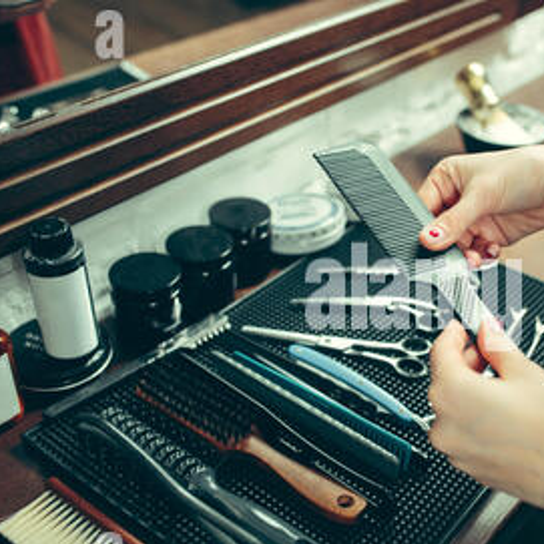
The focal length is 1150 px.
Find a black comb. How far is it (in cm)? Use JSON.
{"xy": [402, 225], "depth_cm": 86.2}
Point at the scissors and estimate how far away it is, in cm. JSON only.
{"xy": [360, 348], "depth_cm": 95.7}
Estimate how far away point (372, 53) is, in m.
1.123
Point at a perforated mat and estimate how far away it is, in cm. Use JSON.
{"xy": [386, 522], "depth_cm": 81.5}
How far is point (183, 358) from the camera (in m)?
0.895
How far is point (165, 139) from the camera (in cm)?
95.0
